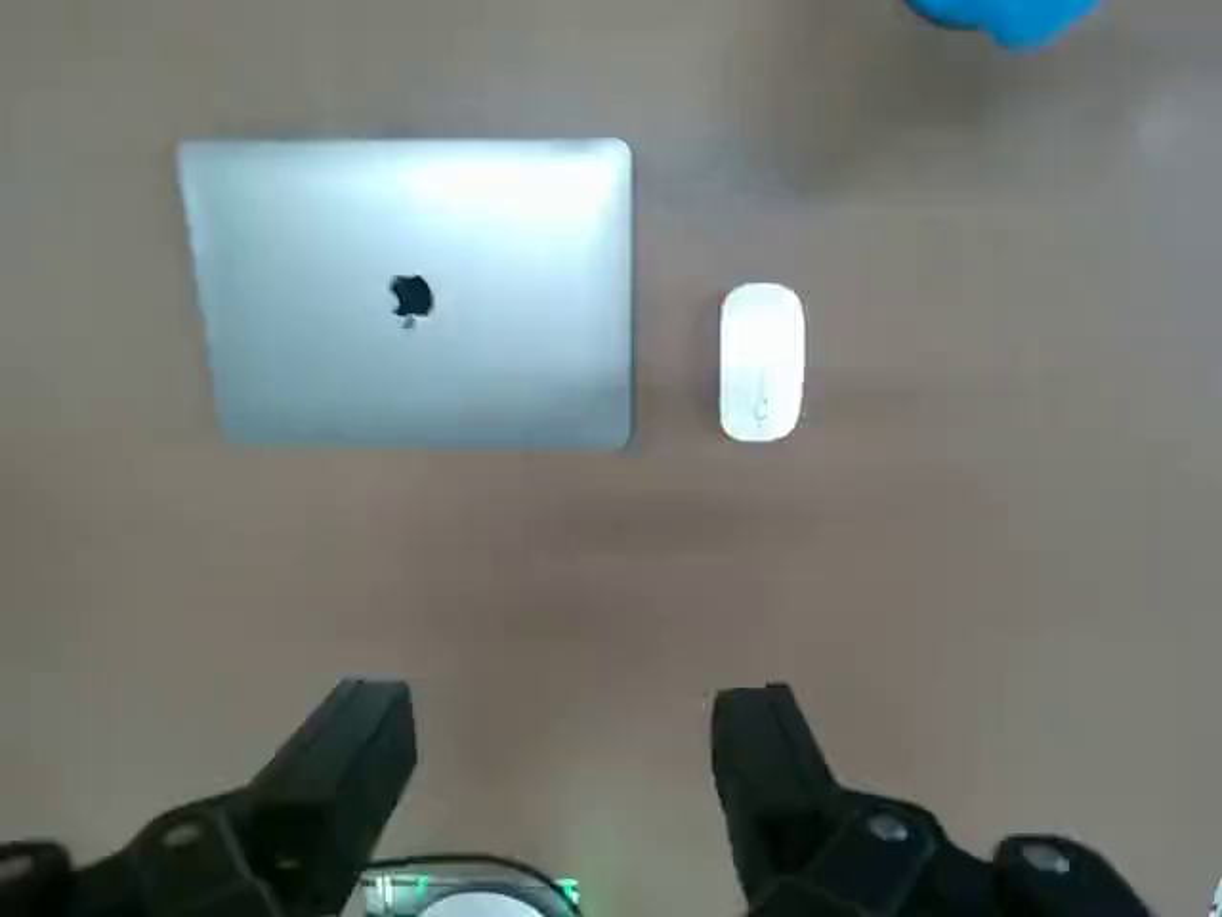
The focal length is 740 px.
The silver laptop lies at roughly 20.4 inches from the camera.
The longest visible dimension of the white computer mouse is 4.4 inches.
